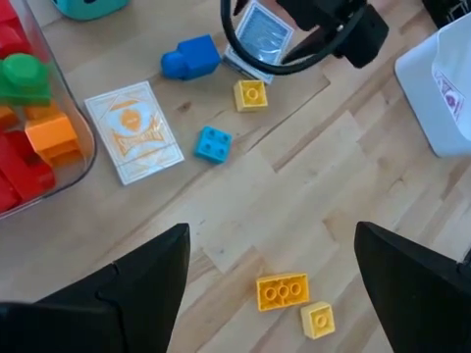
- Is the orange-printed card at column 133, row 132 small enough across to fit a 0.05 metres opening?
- no
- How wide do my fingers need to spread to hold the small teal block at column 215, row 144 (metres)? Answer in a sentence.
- From the image, the width of the small teal block at column 215, row 144 is estimated at 0.036 metres.
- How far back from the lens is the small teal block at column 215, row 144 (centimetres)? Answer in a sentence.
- The distance from the camera to the small teal block at column 215, row 144 is 34.7 centimetres.
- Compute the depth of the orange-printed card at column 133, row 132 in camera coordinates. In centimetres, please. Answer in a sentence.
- The orange-printed card at column 133, row 132 has a depth from the camera of 31.5 centimetres.
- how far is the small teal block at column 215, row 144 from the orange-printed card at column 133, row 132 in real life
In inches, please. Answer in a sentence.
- From the orange-printed card at column 133, row 132 to the small teal block at column 215, row 144 it is 3.3 inches.
